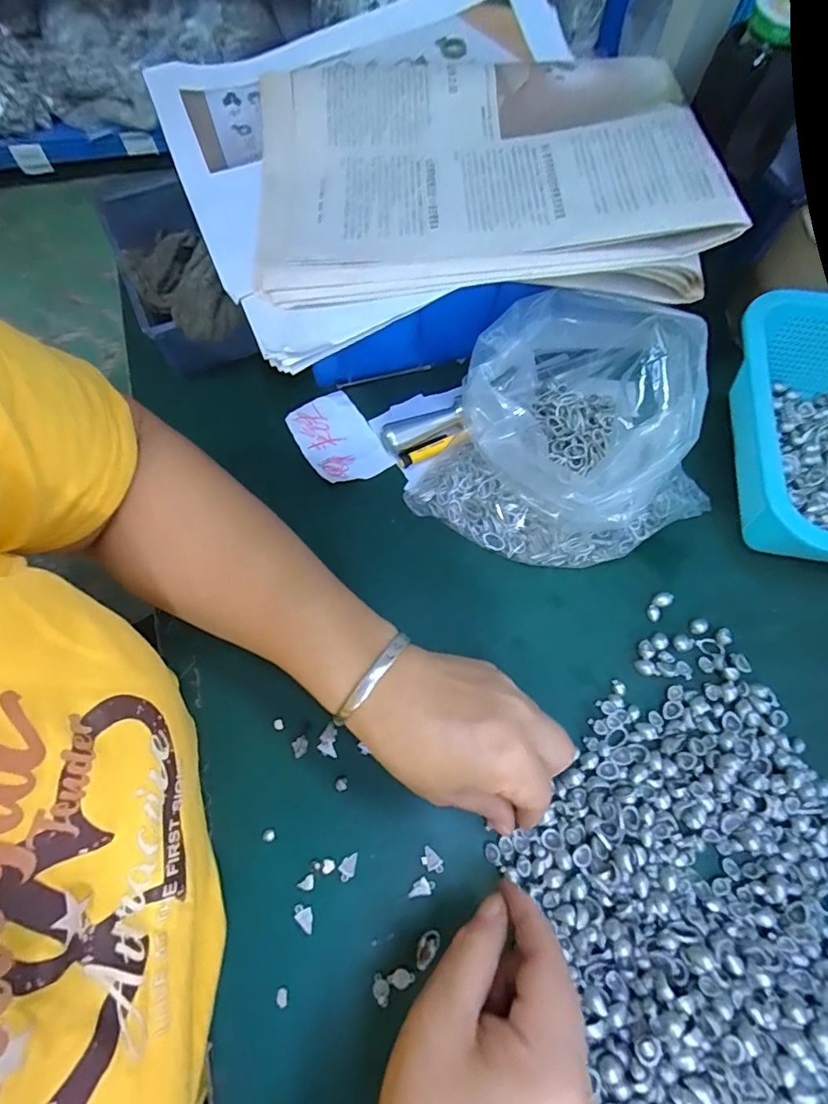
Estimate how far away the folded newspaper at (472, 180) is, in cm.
32.6
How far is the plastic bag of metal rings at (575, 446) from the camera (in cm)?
33.3
